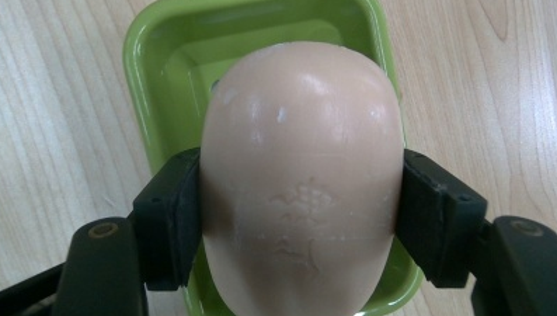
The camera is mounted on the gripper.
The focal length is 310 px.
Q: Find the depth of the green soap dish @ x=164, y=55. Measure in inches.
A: 4.5 inches
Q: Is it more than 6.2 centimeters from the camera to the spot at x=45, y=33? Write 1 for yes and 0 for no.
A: 1
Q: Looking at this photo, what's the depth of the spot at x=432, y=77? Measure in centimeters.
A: 14.8 centimeters
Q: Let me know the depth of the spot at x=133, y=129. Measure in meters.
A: 0.136 meters
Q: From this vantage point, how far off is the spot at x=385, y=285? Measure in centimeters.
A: 12.0 centimeters
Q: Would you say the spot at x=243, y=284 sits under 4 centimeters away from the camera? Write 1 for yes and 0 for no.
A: 0
